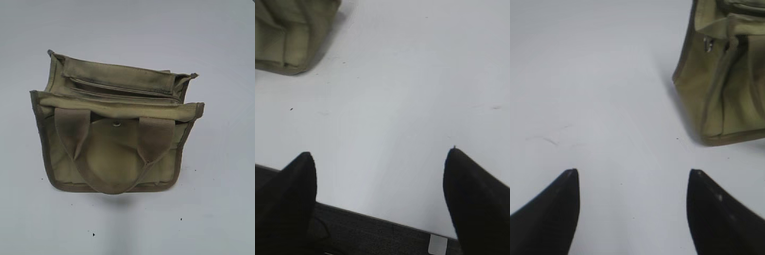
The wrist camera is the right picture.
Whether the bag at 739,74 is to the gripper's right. Yep
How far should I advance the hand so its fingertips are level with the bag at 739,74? 0.243 m
